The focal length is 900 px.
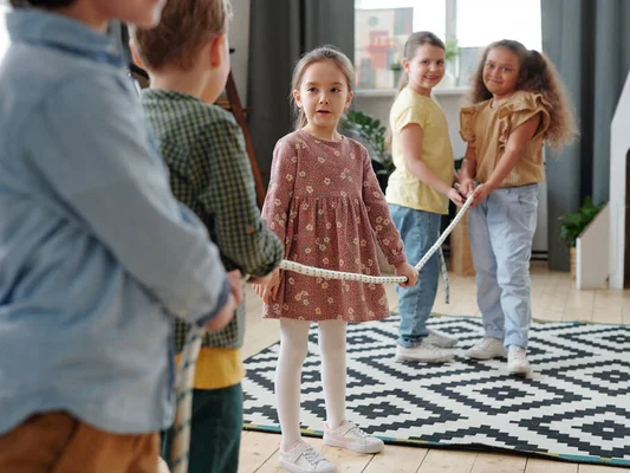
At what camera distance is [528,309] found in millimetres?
2954

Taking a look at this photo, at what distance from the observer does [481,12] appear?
17.2 feet

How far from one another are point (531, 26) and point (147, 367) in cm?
469

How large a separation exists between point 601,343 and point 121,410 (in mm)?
2658

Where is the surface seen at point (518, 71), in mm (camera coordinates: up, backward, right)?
(537, -2956, 661)

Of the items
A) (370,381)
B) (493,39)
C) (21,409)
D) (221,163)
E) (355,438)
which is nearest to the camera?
(21,409)

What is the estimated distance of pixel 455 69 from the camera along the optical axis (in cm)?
529

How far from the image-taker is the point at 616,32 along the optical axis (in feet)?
15.7

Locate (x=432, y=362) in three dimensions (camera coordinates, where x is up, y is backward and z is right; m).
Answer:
(-0.41, -2.96, 0.38)

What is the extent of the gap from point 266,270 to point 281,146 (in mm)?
878

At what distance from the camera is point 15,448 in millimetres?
871

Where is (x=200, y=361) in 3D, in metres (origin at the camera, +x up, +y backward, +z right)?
(-0.17, -1.21, -0.15)

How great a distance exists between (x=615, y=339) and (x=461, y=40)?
2.53m

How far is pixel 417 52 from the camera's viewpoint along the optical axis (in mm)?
2989

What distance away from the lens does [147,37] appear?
3.73ft

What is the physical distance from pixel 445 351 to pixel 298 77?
123 centimetres

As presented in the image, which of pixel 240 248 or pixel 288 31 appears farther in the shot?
pixel 288 31

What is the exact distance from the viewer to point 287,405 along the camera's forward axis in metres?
1.99

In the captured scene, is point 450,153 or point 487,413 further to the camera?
point 450,153

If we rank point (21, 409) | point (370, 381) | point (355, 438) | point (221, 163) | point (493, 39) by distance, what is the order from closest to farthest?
point (21, 409), point (221, 163), point (355, 438), point (370, 381), point (493, 39)

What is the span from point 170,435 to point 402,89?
6.97 feet

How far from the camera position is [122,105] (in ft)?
2.77

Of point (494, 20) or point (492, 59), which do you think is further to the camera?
point (494, 20)
